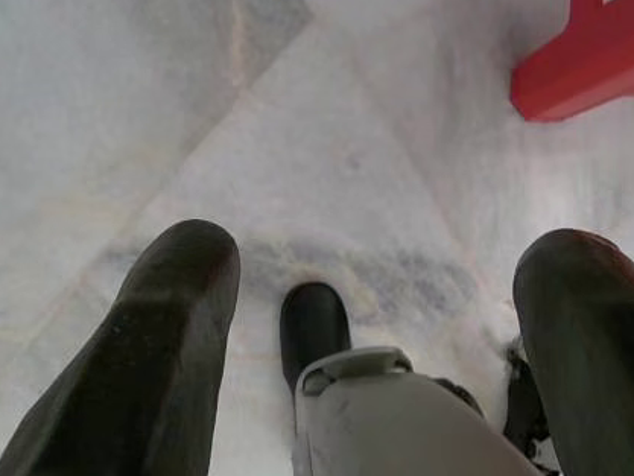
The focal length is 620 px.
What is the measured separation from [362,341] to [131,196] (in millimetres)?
282

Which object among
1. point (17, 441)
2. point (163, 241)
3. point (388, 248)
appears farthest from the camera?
point (388, 248)

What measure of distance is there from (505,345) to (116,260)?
0.426 m

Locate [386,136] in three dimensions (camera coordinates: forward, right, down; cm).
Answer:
(66.7, 7.5, -10.8)

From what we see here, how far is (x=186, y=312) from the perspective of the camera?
2.89 inches

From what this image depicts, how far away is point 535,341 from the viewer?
3.86 inches

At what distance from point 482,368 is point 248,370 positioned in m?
0.256

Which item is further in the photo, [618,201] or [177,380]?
[618,201]

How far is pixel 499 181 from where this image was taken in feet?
2.245

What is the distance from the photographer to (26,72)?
62.3 centimetres

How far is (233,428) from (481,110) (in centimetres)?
43.2

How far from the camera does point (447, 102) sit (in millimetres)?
677

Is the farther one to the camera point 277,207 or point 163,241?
point 277,207

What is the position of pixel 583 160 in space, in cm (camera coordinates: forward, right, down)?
(70.0, 30.2, -8.8)

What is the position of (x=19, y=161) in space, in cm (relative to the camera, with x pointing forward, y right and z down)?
(62.2, -29.5, -7.5)

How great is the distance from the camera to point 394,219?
0.667 metres

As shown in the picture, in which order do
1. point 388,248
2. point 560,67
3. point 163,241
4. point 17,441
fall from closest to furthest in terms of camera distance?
point 17,441, point 163,241, point 560,67, point 388,248

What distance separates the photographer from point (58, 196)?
2.057ft

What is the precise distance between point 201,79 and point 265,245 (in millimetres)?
183

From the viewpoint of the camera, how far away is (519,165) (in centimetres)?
68.8

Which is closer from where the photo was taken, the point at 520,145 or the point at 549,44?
the point at 549,44

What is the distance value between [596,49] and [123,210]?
1.563 ft

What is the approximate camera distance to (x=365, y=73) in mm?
665
